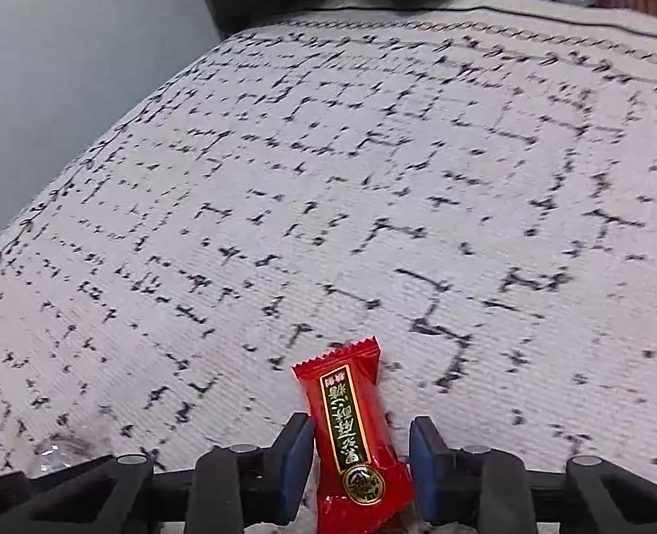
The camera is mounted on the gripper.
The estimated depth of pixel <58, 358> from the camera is 247 millimeters.
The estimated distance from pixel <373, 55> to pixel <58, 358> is 284 millimeters.
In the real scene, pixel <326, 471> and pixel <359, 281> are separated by 97 millimeters, point to point.
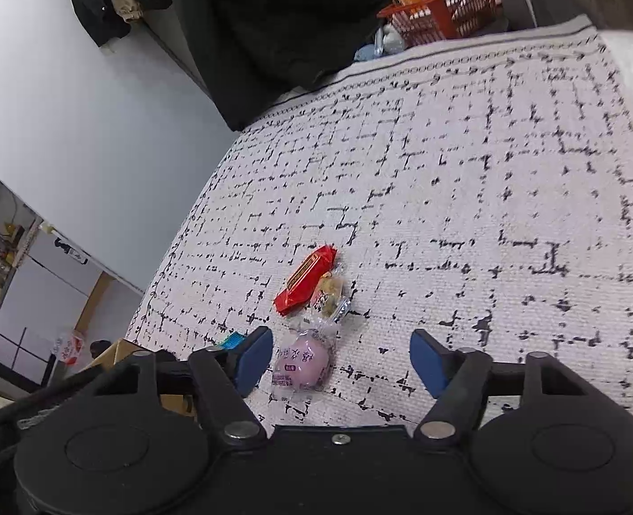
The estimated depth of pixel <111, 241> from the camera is 1244 millimeters.
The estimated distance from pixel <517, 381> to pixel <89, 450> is 101 millimeters.
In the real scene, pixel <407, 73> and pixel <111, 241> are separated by 1338 millimeters, point to point.
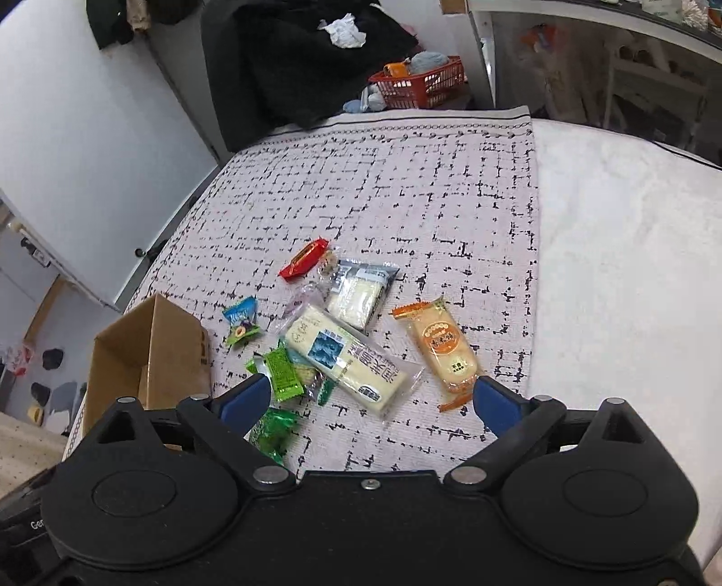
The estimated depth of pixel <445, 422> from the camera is 265 millimeters.
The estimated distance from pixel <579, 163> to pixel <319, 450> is 485 millimeters.
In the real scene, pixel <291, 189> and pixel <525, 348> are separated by 428 millimeters, point to point.
